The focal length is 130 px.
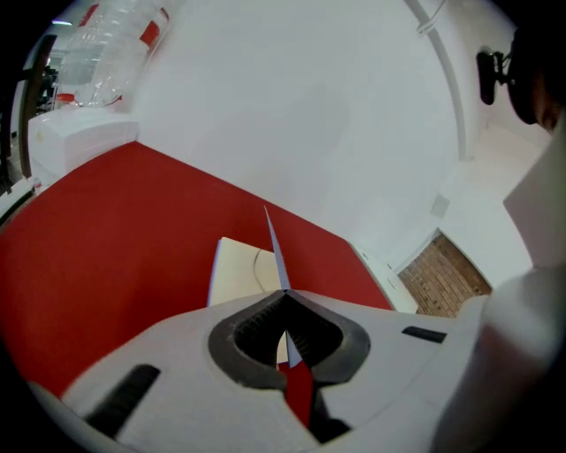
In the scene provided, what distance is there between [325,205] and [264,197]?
29.6 cm

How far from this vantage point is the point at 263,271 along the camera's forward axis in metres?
0.25

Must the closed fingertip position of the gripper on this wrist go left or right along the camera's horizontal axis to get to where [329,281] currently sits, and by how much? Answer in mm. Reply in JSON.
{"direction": "right", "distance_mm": 129}

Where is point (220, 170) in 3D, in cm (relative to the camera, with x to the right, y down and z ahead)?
(-22.2, -19.7, 42.6)

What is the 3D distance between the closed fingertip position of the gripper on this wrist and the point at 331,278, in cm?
33.3

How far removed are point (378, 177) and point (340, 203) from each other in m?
0.25

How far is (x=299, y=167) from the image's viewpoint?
484 mm

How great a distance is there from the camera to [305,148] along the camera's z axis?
1.449 feet

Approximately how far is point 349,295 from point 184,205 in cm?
52.3

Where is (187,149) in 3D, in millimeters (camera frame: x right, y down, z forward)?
(-318, -254, 353)

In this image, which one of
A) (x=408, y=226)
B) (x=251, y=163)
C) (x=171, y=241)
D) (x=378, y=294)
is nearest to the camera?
(x=171, y=241)

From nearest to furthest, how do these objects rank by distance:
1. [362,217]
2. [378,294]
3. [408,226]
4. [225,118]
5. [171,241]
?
[171,241], [225,118], [378,294], [362,217], [408,226]

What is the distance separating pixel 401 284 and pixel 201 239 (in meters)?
1.63

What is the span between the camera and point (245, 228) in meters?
0.33

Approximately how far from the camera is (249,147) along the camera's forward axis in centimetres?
40.3

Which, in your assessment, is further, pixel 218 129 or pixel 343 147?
pixel 343 147

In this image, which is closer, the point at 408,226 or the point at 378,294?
the point at 378,294

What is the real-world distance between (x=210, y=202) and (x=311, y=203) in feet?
1.40

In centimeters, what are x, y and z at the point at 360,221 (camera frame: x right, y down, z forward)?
(47.3, -2.8, 75.7)

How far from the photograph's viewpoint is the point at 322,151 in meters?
0.46

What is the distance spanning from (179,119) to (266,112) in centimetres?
27.8

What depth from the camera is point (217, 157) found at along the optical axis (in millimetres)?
397

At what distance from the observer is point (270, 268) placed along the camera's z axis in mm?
267

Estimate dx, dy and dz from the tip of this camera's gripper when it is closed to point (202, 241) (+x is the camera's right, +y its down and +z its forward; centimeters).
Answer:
(-15.8, -2.6, 11.6)

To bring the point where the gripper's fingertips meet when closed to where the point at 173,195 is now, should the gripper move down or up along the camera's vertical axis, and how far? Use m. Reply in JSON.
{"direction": "up", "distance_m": 0.122}

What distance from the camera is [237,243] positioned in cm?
26.7

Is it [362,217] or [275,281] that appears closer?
[275,281]
